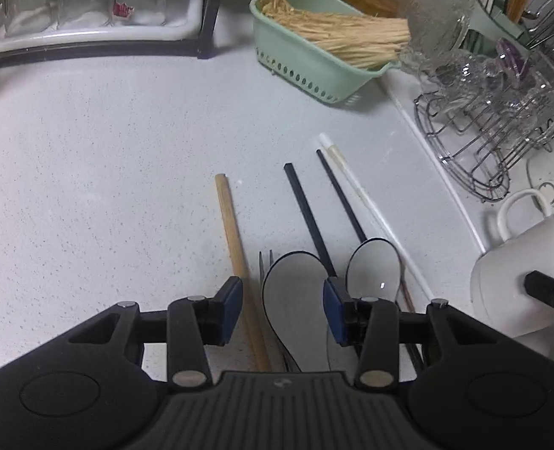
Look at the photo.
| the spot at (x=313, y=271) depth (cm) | 20.6 |
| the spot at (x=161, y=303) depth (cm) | 16.9 |
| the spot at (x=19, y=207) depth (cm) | 16.0 |
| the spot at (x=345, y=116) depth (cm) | 28.5 |
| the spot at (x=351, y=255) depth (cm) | 22.0 |
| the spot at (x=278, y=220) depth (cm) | 21.5 |
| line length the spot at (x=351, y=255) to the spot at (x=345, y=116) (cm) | 14.0 |
